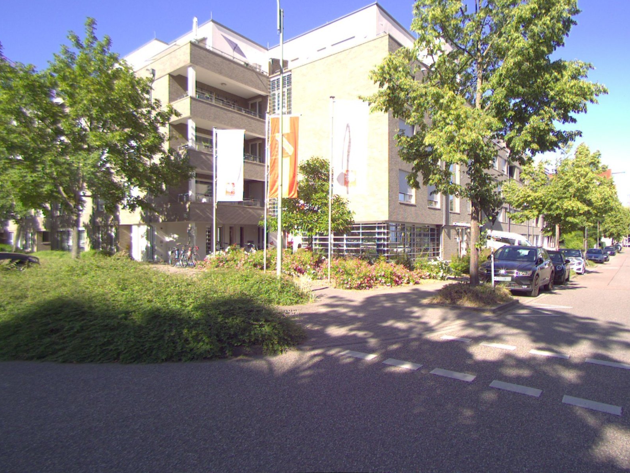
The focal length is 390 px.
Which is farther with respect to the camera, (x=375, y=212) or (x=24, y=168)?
(x=375, y=212)

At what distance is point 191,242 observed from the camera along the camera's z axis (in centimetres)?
2279

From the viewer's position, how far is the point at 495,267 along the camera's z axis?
40.6 feet

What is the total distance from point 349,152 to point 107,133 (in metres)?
9.73

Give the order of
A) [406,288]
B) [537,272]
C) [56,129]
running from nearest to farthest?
[406,288] → [537,272] → [56,129]

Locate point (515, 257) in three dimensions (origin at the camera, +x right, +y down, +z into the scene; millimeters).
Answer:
(6760, 699, 12652)

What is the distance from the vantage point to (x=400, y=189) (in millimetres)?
22428

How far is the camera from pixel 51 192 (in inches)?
791

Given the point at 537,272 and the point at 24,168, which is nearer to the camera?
the point at 537,272

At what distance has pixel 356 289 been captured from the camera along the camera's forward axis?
11144 mm

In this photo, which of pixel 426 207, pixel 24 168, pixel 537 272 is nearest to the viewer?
pixel 537 272

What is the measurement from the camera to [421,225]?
25.4 meters

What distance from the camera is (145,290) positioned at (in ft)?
20.6

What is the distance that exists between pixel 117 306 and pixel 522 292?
1178cm

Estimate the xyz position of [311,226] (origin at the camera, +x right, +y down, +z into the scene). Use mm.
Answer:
(-118, -416, 15996)

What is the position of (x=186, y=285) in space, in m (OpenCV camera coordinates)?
(-2.13, 0.79, 6.65)

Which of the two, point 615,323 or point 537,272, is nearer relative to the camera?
point 615,323

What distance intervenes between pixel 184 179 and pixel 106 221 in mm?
8637

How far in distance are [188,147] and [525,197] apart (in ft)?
64.5

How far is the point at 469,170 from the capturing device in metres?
10.6

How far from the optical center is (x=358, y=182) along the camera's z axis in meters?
13.0

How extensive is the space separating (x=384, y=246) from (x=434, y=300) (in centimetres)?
1216

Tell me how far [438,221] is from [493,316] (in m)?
19.7
